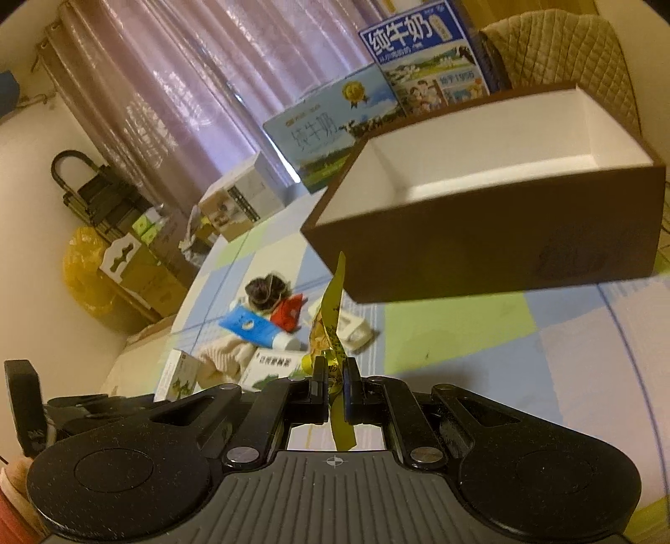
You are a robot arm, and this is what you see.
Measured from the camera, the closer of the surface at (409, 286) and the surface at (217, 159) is the surface at (409, 286).
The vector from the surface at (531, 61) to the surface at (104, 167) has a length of 2371 millimetres.
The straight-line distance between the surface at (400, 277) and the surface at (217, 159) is 1665 millimetres.
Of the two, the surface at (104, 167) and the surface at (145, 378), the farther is the surface at (104, 167).
